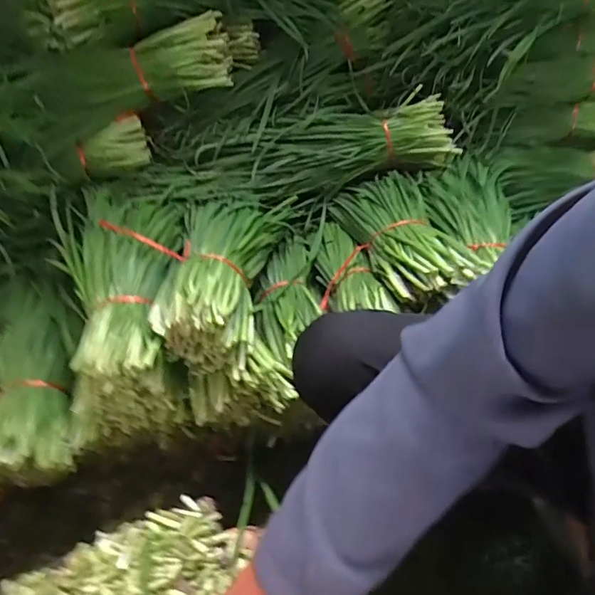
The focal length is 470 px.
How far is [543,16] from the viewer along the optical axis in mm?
901

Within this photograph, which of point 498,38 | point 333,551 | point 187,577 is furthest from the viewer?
point 498,38

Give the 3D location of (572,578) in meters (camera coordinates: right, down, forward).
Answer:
(0.383, 0.392, 0.651)

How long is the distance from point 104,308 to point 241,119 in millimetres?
389

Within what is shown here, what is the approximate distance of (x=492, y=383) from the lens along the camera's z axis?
28.1cm

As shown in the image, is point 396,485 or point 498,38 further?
point 498,38

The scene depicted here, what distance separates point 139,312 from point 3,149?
0.35 meters

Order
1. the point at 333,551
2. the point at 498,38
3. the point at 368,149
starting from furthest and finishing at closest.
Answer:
the point at 498,38
the point at 368,149
the point at 333,551

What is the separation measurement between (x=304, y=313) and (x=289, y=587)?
0.36m

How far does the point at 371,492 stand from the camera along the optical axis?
310 millimetres

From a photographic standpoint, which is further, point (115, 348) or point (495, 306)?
point (115, 348)

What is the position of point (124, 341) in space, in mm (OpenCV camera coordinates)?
(-191, 49, 515)

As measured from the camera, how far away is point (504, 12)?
834 mm

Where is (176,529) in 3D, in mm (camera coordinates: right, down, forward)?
(-128, 246, 498)

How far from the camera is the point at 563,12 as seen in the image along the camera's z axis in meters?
0.92

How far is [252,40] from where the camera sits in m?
0.79

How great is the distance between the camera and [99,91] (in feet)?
2.32

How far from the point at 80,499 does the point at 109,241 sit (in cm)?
43.0

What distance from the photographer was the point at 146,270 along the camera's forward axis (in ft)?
1.96

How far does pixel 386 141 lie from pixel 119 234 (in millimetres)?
460

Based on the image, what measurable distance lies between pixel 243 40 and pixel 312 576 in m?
0.77

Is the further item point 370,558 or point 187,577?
point 187,577

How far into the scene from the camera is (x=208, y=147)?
0.74 metres
